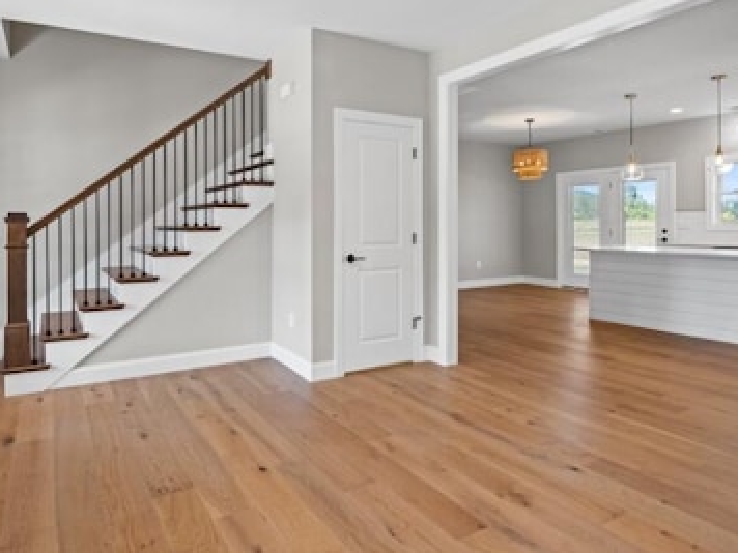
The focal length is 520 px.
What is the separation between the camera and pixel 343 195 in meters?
3.74

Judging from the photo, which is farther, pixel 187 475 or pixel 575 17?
pixel 575 17

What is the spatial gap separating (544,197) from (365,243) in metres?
6.43

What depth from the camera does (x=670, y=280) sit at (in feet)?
17.7

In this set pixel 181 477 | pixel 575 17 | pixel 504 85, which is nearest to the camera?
pixel 181 477

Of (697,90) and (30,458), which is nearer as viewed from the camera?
(30,458)

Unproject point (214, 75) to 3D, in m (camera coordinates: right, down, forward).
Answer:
(-1.54, -2.00, 4.97)

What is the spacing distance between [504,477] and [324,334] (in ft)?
5.85

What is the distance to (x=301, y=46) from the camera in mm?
3678

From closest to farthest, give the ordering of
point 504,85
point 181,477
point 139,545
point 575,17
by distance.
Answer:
point 139,545 → point 181,477 → point 575,17 → point 504,85

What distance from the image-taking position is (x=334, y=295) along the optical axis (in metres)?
3.75

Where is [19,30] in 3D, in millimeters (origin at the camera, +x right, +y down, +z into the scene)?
(-2906, -2054, 4065)

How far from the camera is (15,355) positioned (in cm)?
324

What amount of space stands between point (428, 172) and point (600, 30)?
1596 mm

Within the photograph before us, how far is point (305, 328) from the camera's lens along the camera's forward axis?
374 centimetres

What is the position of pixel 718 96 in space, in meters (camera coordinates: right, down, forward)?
(3.95, -2.06, 6.02)

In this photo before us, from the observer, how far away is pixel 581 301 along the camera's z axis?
303 inches

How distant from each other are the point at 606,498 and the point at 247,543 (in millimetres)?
1369

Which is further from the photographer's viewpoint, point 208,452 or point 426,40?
point 426,40

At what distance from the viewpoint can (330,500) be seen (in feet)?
6.68

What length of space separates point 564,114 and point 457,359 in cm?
438

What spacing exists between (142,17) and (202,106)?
1644 mm

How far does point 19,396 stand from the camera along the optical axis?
10.5 ft
